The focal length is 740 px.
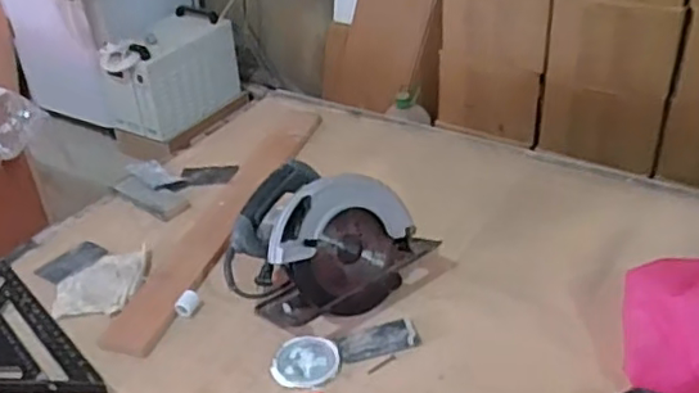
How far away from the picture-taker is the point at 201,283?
1.174 metres

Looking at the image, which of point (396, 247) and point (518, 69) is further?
point (518, 69)

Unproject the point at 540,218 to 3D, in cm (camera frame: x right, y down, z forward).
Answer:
(32.4, 3.8, 125.4)

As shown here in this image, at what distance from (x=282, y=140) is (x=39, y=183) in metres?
1.115

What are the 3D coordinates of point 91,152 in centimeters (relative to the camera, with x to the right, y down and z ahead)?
(-90.7, -15.6, 260.1)

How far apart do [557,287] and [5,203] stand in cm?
149.0

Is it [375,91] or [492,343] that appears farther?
[375,91]

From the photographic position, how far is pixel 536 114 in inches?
82.18

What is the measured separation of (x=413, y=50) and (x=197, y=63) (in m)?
0.771

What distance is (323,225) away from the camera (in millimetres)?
1033

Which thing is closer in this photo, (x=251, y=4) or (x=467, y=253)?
(x=467, y=253)

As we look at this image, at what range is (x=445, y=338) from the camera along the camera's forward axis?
1.045 meters

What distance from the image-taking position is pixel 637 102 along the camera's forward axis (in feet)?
6.204

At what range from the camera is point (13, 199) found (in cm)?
197.7

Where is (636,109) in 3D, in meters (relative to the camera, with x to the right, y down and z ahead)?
(0.740, -0.224, 1.904)

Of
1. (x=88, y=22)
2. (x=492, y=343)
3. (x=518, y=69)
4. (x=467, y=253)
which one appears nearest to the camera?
(x=492, y=343)

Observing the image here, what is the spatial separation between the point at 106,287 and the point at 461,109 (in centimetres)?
130.9

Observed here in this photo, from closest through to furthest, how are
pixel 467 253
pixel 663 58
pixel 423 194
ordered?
pixel 467 253 < pixel 423 194 < pixel 663 58

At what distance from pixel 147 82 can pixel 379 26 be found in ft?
2.525

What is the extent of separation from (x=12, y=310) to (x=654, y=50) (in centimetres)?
150.8

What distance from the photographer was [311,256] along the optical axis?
3.342ft

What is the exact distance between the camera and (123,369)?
1036 mm

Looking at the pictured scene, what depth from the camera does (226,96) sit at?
2706mm
